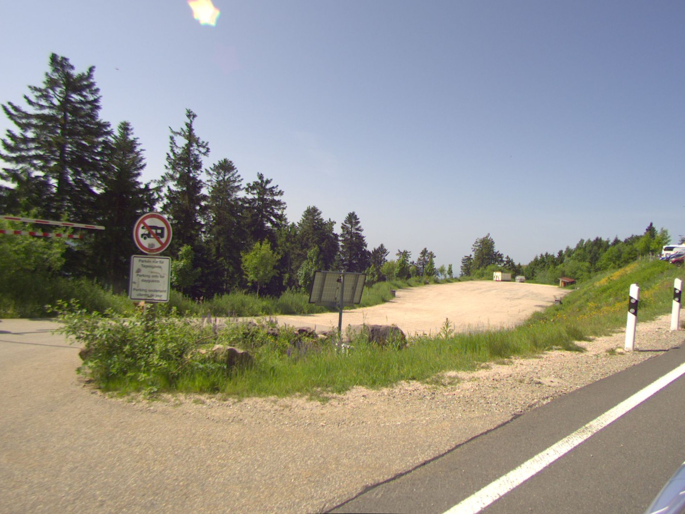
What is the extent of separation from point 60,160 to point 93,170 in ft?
9.24

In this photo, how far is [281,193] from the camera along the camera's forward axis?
7010 cm

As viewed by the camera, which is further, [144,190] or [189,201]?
[189,201]

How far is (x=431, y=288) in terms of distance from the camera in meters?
77.1

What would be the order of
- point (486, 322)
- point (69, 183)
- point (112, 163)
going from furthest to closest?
point (112, 163) > point (69, 183) > point (486, 322)

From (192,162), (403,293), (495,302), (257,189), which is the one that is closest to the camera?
(192,162)

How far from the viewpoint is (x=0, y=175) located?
39.9 meters

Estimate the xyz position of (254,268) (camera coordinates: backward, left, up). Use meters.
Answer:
(-31.40, 6.41, -0.83)

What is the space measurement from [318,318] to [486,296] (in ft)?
146

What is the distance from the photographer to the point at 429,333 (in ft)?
88.2

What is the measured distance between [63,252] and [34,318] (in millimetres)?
3555

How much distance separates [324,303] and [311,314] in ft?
62.5

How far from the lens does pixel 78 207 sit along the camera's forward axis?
39.3 metres

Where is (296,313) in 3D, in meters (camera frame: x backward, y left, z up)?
(-32.30, 3.45, -4.09)

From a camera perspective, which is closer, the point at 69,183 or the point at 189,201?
the point at 69,183

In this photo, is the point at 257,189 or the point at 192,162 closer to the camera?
the point at 192,162

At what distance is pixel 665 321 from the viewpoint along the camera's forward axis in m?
9.81

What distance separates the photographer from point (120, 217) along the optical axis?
142 ft

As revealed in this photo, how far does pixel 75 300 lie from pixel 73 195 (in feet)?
143

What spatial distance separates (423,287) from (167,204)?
4591cm

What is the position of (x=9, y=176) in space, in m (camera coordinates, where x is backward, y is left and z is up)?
(-39.26, 29.96, 7.02)

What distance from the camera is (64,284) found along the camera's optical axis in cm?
1611

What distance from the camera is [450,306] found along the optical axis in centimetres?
4946
